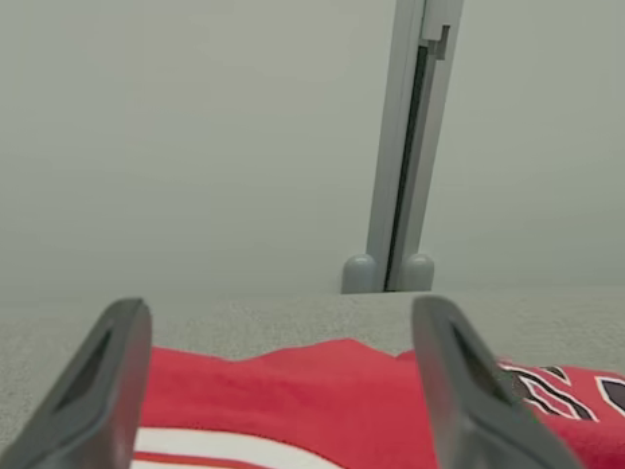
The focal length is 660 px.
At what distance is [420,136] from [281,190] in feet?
0.56

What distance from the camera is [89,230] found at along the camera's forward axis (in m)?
0.73

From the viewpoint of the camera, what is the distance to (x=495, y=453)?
7.6 cm

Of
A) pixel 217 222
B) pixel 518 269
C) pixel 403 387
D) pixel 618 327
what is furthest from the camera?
pixel 518 269

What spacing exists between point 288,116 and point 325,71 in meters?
0.06

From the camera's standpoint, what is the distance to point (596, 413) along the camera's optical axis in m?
0.25

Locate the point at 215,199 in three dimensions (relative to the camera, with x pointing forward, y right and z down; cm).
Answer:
(74.4, -10.9, -3.8)

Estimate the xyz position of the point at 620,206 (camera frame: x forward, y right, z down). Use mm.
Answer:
(835, 387, -34)

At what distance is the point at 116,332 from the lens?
93mm

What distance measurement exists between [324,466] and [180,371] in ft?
0.24

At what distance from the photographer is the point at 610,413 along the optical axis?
0.26 m

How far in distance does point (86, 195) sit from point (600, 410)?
1.949 ft

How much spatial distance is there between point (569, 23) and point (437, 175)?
213 millimetres

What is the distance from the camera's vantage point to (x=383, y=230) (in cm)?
80.3

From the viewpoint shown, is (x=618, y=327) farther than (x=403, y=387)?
Yes

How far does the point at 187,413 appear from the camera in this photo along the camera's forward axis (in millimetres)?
231

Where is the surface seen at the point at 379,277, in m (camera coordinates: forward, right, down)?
(0.829, 0.085, 0.055)

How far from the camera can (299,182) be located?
0.75m

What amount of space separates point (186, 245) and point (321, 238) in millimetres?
160

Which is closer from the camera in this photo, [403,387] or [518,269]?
[403,387]

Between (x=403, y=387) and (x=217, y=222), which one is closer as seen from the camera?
(x=403, y=387)

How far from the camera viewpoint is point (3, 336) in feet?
1.28

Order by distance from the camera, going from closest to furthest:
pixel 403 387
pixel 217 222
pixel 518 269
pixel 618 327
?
pixel 403 387, pixel 618 327, pixel 217 222, pixel 518 269
